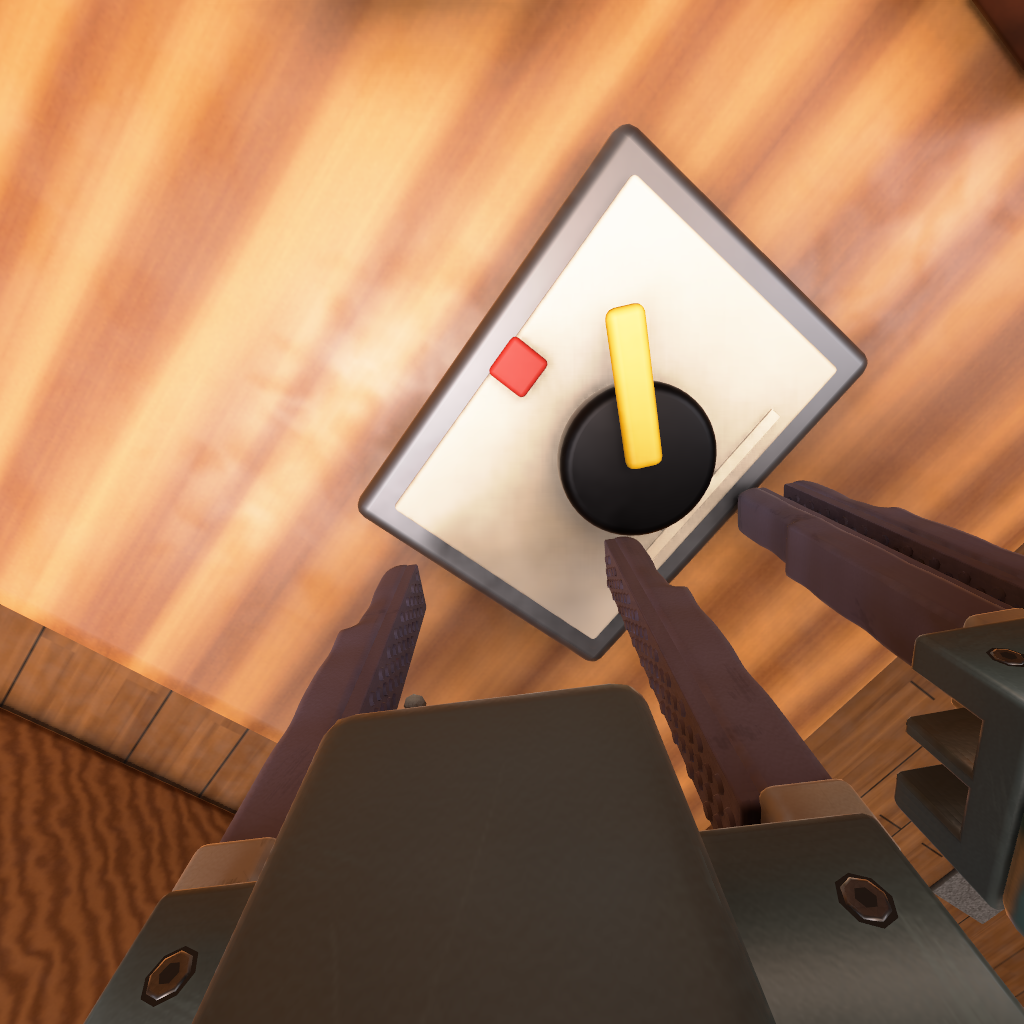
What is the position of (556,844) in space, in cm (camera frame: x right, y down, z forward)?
(0.3, 2.2, 3.3)

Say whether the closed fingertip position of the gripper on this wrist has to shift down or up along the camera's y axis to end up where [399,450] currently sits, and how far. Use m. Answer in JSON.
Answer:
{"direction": "up", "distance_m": 0.045}

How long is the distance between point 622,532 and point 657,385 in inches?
2.00

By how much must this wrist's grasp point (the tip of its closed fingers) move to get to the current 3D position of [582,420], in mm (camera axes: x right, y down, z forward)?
(22, -50, -5)

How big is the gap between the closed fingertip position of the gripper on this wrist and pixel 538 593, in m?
0.05

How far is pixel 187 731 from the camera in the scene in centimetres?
111.3

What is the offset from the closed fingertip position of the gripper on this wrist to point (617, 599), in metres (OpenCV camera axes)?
(0.031, 0.005, -0.020)

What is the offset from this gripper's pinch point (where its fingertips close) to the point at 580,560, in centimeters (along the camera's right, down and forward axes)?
(2.8, -0.1, 3.9)

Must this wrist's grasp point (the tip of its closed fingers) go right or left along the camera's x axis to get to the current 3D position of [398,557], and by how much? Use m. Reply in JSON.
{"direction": "left", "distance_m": 0.053}

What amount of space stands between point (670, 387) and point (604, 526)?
0.05 m

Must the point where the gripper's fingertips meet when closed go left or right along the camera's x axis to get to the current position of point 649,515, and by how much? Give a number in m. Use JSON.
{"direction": "right", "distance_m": 0.047}

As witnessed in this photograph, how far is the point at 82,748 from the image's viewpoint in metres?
1.09

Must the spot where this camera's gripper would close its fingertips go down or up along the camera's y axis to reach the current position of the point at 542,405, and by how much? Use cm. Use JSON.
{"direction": "up", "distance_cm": 6.0}

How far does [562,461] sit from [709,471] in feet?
0.17

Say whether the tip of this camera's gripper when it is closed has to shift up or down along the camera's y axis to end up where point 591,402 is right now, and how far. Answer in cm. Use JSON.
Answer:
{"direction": "up", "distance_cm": 5.6}

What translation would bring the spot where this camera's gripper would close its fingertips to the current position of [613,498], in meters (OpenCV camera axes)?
(0.034, -0.025, 0.004)

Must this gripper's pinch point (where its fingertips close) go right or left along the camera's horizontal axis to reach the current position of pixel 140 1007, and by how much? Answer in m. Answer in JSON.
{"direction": "left", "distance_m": 0.035}

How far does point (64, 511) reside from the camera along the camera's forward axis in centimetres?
21.6

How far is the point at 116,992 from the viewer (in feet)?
0.16

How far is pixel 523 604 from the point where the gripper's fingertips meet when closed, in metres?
0.05
